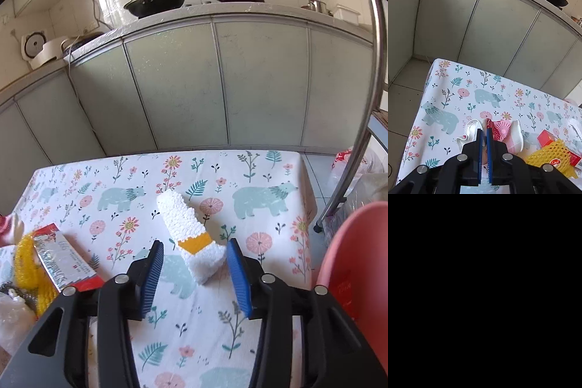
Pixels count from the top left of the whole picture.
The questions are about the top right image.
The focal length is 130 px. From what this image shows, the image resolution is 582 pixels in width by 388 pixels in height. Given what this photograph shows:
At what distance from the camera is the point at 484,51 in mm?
909

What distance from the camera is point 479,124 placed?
0.132 metres

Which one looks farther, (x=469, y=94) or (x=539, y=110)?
(x=539, y=110)

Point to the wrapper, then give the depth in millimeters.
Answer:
(498, 129), 159 millimeters

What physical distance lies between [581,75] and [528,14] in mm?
815

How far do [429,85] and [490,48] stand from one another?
76.8 centimetres

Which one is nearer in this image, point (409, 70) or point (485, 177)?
point (485, 177)

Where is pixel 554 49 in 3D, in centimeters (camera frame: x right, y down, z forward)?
(54.6, -37.3, 86.2)

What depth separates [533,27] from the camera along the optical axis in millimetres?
758

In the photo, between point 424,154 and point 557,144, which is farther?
point 557,144

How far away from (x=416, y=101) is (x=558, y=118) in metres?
0.749

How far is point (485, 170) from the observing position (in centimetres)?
16.0

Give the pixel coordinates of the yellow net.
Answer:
[550, 156]

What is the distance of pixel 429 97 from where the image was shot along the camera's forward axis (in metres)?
0.199

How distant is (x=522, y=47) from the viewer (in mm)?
876

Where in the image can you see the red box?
[546,139]

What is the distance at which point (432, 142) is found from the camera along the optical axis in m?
0.160

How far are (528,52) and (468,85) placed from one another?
0.803 m

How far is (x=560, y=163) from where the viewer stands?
0.517 ft

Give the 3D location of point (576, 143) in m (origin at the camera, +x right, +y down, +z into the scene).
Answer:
(0.245, 0.124, 0.265)
